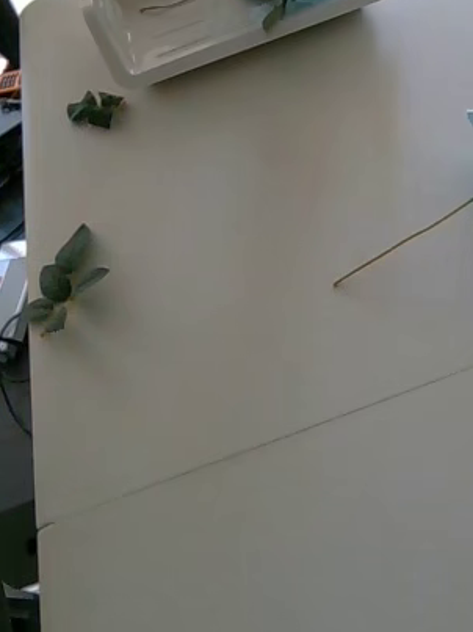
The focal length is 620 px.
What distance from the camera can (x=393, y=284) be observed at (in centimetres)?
53.0

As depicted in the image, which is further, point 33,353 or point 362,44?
point 362,44

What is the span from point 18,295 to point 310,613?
130.5 cm

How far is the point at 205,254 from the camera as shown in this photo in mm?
606

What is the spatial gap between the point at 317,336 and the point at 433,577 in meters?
0.203

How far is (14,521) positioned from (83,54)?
91.4cm

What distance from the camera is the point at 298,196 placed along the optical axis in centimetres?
61.2

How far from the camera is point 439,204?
1.839 ft

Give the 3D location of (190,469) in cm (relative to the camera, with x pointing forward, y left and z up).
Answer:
(49.4, 3.6, -12.0)

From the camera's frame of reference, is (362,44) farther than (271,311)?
Yes

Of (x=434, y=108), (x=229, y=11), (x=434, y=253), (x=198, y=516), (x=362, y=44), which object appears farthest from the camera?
(x=229, y=11)

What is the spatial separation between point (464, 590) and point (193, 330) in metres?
0.296

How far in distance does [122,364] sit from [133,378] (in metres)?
0.019

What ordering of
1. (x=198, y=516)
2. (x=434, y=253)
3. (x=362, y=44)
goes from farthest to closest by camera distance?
1. (x=362, y=44)
2. (x=434, y=253)
3. (x=198, y=516)

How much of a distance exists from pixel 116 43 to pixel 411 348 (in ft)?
1.729

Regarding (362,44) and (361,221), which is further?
(362,44)

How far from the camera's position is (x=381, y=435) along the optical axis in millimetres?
466

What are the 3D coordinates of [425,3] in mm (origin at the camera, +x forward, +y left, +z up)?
(725, -234, 386)

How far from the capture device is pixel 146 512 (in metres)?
0.486

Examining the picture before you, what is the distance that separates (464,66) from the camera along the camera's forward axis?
0.649 m

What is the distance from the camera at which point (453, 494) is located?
1.413 feet

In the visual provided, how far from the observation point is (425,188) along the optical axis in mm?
575

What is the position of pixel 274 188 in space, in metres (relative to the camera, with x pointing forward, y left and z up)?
(0.628, -0.040, 0.131)
